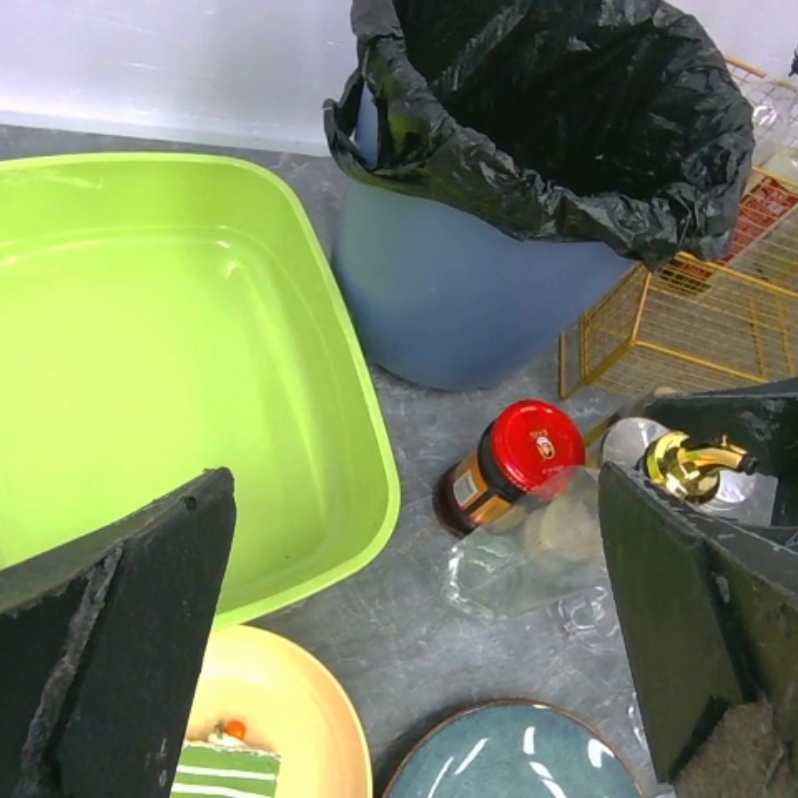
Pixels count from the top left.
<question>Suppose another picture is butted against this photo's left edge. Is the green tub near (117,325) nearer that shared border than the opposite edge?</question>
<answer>Yes.</answer>
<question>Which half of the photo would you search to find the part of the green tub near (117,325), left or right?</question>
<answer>Left.</answer>
